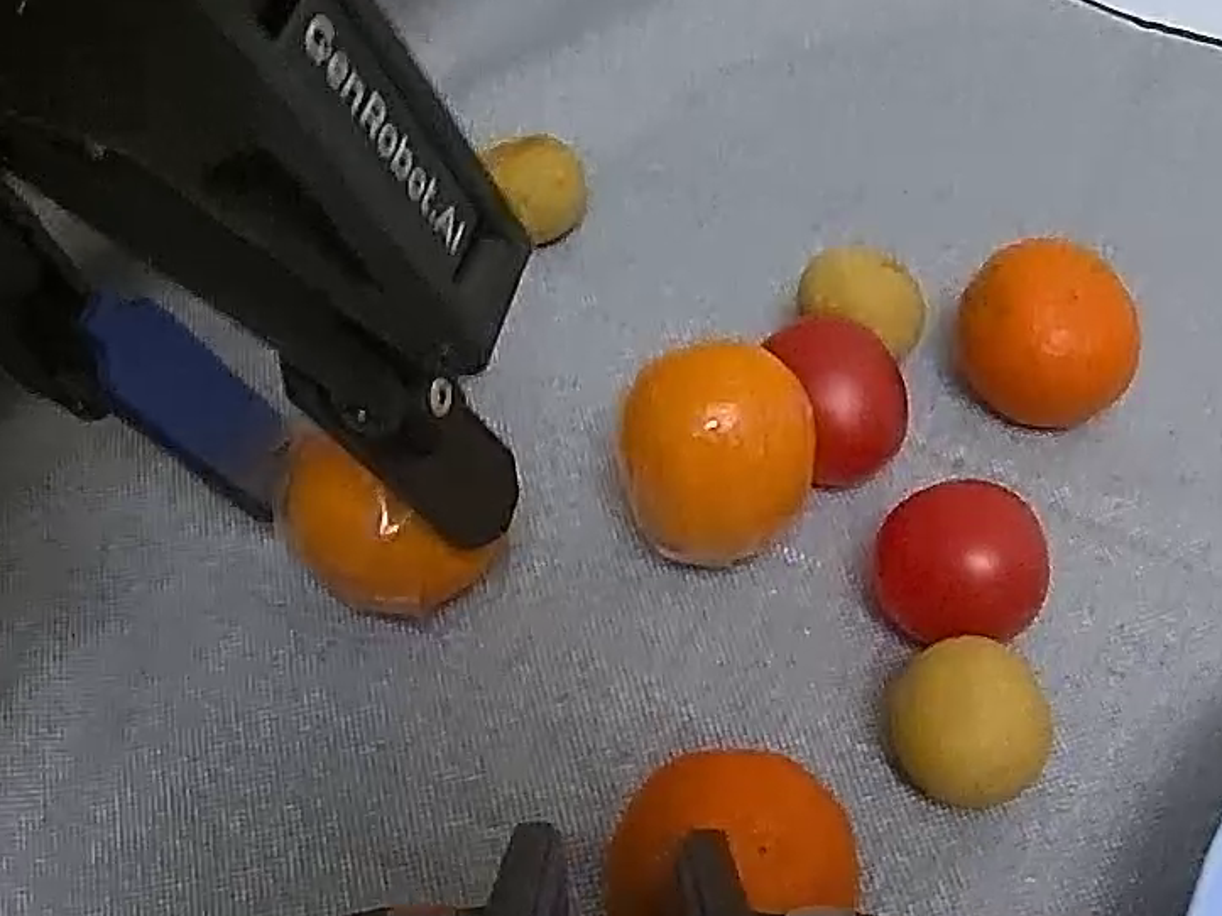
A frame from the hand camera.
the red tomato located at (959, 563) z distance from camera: 217 mm
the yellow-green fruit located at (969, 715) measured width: 28 mm
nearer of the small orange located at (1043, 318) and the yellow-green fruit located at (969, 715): The yellow-green fruit
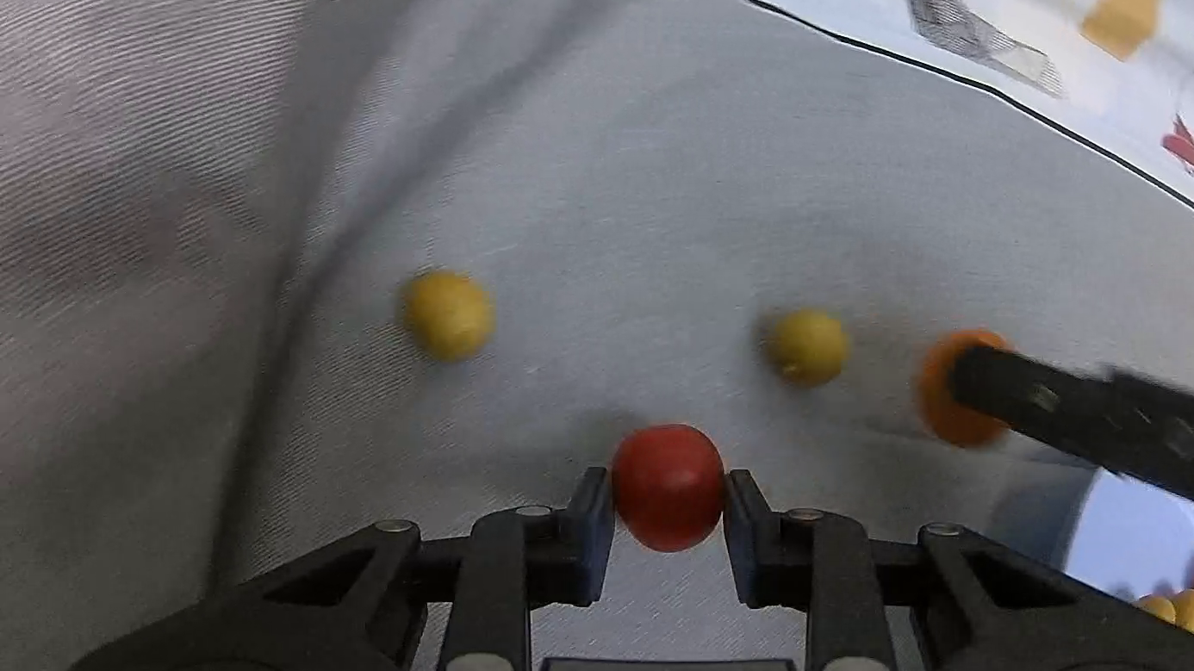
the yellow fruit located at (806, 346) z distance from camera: 210 mm
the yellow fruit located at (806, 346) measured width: 27 mm
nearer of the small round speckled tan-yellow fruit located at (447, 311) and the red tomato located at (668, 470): The red tomato
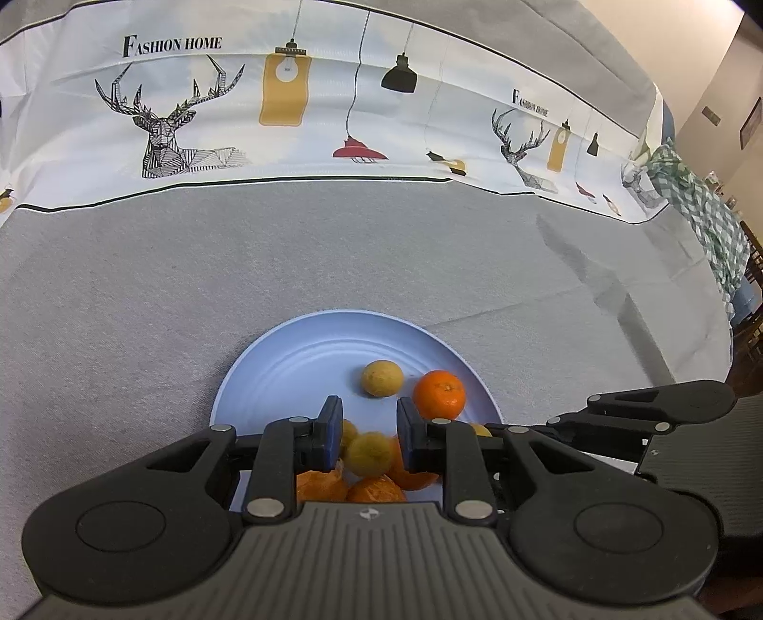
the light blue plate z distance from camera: 245 mm
